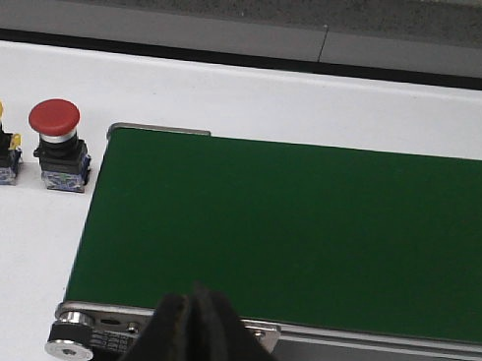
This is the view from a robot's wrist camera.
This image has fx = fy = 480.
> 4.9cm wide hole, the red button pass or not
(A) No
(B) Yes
(B)
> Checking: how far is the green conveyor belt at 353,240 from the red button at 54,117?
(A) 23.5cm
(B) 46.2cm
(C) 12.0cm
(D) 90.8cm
(A)
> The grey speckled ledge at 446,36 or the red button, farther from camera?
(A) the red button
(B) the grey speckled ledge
(B)
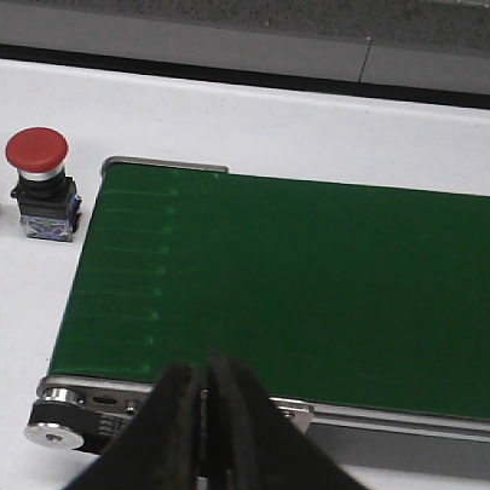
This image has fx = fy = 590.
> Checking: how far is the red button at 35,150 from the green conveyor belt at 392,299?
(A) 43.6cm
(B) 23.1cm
(B)
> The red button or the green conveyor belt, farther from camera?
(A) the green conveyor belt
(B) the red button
(B)
